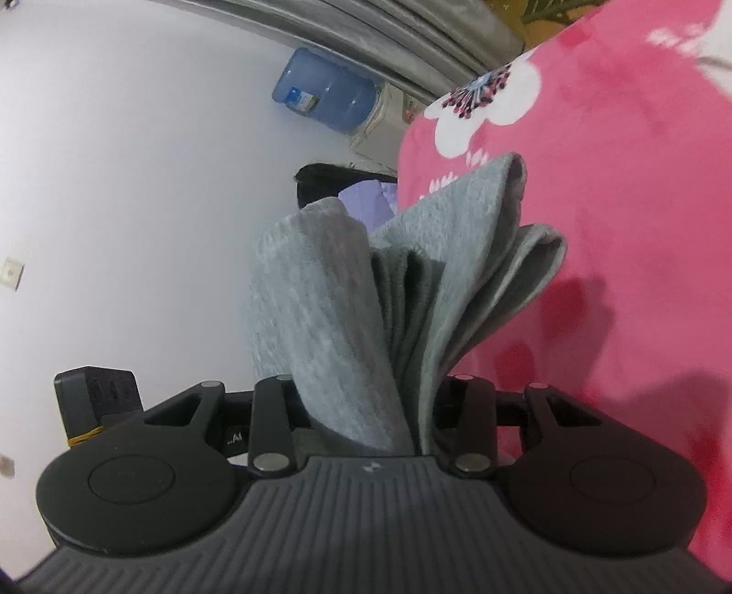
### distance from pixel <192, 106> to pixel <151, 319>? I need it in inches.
Approx. 32 in.

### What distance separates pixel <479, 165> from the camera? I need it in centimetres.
Approx. 38 cm.

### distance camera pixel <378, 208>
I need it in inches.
Approx. 28 in.

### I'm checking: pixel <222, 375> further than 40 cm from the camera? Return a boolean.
True

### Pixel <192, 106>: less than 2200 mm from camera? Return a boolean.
True

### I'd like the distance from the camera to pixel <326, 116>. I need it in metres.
Approx. 1.22 m.

